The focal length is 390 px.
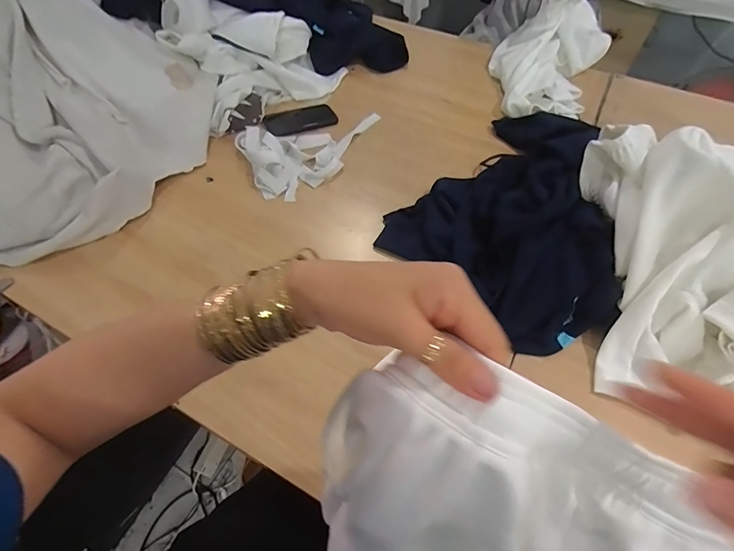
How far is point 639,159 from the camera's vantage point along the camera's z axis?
494mm

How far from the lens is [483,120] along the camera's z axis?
2.801 feet

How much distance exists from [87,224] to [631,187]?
776 millimetres

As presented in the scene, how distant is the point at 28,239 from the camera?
24.45 inches

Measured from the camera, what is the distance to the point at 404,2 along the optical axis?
167.8cm

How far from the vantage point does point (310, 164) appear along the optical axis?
754mm

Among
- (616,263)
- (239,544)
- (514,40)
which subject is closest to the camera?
(239,544)

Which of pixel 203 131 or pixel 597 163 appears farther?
pixel 203 131

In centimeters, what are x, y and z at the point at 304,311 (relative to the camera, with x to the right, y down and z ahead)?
(-3.7, 2.1, 22.7)

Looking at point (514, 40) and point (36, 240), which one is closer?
point (36, 240)

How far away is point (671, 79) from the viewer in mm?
2178

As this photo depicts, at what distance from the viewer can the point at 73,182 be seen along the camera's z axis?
1.970ft

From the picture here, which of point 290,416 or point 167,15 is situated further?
point 167,15

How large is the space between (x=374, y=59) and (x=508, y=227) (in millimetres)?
655

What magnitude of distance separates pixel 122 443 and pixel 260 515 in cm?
72.5

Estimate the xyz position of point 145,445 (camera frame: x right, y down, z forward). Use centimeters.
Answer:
(-58.5, 44.9, 102.2)

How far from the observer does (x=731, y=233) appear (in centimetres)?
43.5

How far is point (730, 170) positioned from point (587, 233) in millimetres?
153

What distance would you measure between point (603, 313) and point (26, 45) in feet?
3.160

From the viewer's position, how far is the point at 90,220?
589 millimetres

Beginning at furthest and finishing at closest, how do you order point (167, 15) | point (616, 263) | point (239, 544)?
point (167, 15)
point (616, 263)
point (239, 544)

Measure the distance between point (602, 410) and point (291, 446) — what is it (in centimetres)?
38.7

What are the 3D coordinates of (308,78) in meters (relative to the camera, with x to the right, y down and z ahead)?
(-0.138, -0.464, 0.911)
